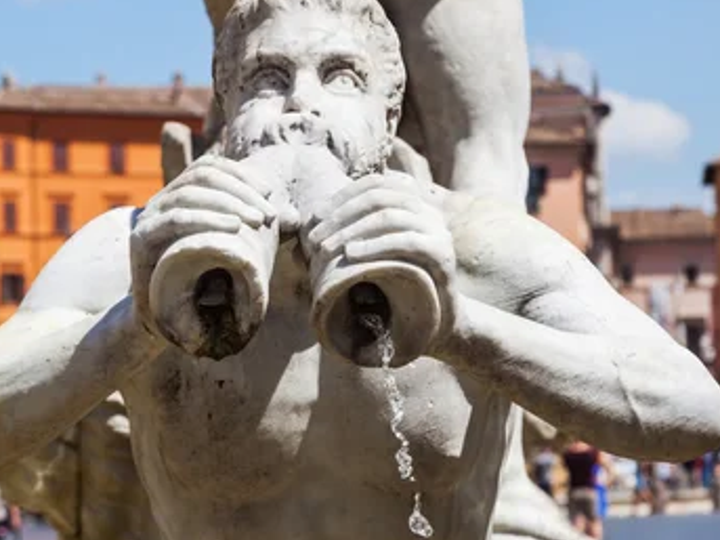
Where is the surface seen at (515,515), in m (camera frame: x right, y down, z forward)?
(0.36, 0.57, 5.96)

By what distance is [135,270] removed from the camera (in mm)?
3351

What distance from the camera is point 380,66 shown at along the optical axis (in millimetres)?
3890

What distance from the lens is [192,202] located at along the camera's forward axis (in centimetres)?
325

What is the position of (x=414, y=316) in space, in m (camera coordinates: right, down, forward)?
(0.07, 0.06, 3.24)

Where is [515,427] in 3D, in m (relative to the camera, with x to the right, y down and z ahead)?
(0.34, 0.35, 5.67)

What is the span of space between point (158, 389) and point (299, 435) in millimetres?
219

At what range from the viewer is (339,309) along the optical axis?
322 centimetres

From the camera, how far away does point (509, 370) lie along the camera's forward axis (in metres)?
3.48

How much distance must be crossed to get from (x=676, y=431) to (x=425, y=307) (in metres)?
0.54

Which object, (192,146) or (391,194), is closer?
(391,194)

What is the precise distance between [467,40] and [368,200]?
3.03 m

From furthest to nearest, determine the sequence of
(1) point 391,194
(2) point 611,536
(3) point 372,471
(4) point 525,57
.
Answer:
(2) point 611,536 > (4) point 525,57 > (3) point 372,471 > (1) point 391,194

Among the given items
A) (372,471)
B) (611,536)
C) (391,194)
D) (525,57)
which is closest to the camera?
(391,194)

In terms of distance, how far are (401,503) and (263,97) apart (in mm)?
641

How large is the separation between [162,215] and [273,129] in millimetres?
452

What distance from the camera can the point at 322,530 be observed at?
387cm

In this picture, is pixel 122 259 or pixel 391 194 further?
pixel 122 259

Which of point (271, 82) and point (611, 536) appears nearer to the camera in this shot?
point (271, 82)

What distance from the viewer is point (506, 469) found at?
601cm

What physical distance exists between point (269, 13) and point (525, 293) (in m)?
0.57

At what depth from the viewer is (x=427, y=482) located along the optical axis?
12.6ft

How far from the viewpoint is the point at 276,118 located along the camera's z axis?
12.2 ft
